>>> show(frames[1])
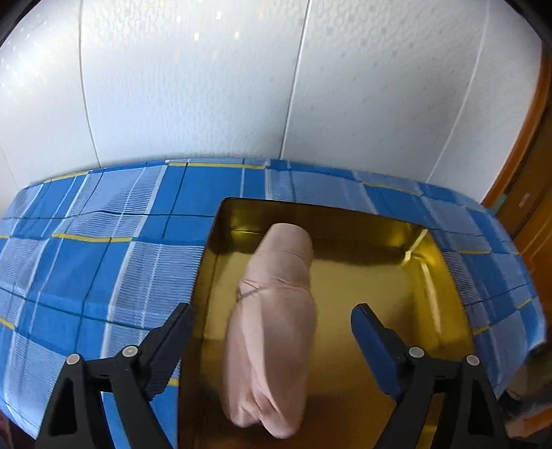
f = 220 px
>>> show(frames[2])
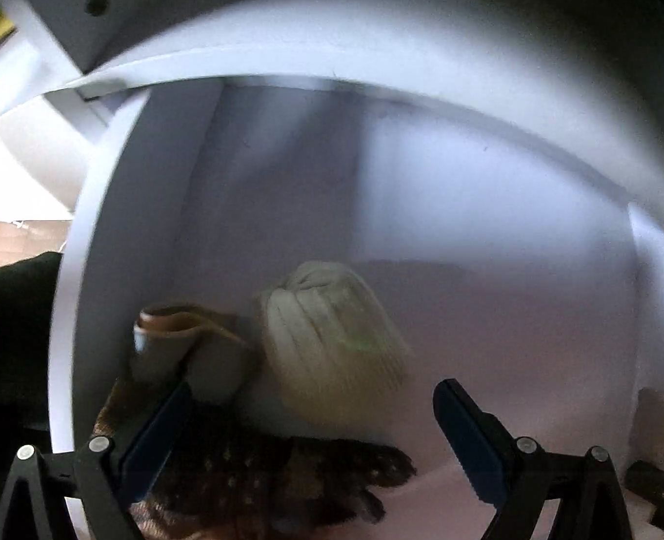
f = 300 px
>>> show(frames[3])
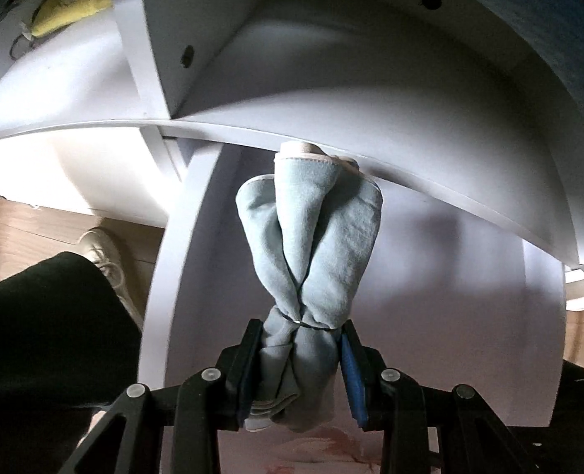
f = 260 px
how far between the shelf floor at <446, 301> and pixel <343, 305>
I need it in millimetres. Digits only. 210
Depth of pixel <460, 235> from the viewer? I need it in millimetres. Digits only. 264
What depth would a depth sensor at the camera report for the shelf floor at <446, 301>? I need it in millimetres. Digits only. 232
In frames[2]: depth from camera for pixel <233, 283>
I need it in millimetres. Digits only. 159
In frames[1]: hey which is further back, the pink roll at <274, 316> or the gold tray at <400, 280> gold tray
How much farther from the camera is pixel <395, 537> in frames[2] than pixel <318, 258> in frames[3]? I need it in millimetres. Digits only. 50
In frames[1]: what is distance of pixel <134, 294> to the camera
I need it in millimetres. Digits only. 196
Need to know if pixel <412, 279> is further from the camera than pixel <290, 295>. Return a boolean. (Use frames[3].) true
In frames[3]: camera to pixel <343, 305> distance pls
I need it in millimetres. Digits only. 89
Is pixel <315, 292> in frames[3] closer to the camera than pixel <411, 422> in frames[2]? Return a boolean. true
